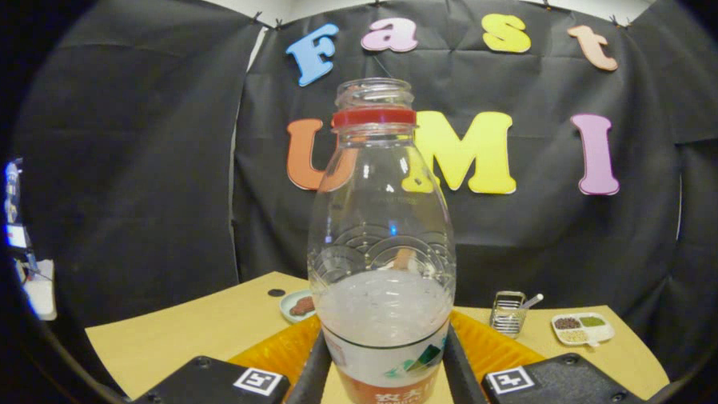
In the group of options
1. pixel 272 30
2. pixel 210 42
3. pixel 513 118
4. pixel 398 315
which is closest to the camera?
pixel 398 315

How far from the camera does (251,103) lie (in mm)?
1104

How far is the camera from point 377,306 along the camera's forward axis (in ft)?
0.29

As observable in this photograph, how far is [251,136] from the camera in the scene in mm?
1085

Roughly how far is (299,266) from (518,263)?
0.75 meters

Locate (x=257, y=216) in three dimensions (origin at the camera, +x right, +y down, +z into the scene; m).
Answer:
(-0.436, 0.067, 1.059)

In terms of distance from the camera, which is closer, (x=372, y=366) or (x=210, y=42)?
(x=372, y=366)

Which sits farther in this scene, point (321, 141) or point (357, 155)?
point (321, 141)

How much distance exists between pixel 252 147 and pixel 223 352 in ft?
3.10

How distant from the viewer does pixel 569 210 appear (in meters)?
0.57

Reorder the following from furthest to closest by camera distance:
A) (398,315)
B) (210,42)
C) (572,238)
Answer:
(210,42)
(572,238)
(398,315)

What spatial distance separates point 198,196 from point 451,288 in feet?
3.77

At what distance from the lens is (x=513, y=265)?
638mm

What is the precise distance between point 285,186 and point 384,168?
0.96m

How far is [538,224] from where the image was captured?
24.11 inches

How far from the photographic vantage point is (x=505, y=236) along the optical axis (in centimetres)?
65.0

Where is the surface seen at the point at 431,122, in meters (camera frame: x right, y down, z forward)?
(0.225, -0.295, 0.778)

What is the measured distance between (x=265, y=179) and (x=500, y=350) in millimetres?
1075

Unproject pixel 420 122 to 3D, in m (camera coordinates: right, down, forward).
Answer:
(0.194, -0.297, 0.792)

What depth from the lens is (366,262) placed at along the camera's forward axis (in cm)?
8.8

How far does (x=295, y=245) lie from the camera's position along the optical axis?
0.95m

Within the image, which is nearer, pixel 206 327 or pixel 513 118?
pixel 206 327

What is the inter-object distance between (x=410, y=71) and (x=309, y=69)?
1.572 feet
